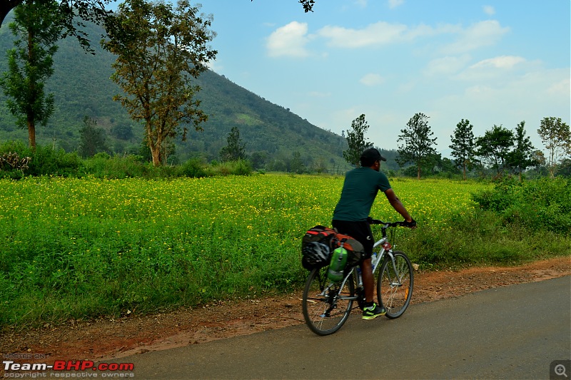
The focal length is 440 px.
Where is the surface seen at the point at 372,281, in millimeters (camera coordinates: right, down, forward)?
(1089, 1156, 5547)

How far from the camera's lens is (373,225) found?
34.2 ft

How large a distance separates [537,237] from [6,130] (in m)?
77.1

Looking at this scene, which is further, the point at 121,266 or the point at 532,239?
the point at 532,239

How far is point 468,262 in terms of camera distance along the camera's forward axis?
952cm

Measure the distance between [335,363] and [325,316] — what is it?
0.91 m

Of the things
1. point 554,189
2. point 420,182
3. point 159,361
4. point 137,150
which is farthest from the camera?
point 137,150

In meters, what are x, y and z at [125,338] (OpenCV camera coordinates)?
(-1.82, 1.70, 5.05)

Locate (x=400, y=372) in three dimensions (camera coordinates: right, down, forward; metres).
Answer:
(1.07, 1.70, 4.11)

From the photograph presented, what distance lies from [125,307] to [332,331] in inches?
112

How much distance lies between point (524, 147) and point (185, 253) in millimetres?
62339

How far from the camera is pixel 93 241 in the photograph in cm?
779

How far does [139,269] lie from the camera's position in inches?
265

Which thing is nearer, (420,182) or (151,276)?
(151,276)

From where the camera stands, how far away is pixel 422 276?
8477 millimetres

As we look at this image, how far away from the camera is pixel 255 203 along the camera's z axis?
16.2 m

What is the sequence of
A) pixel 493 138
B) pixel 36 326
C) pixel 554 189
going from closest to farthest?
pixel 36 326, pixel 554 189, pixel 493 138

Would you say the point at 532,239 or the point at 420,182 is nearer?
the point at 532,239

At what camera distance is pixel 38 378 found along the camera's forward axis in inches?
157

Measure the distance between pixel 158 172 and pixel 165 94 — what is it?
29.0ft

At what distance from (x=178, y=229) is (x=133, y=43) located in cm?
387

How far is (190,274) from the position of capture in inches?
266

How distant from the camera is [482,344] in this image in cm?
482
